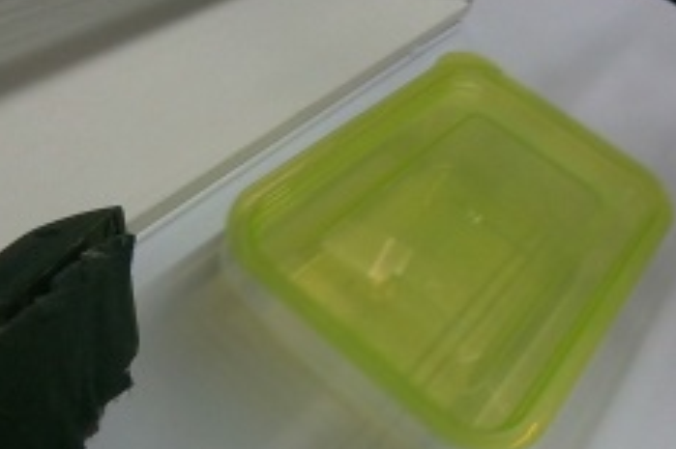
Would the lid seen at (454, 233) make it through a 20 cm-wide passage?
yes

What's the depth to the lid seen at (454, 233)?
10.5 in

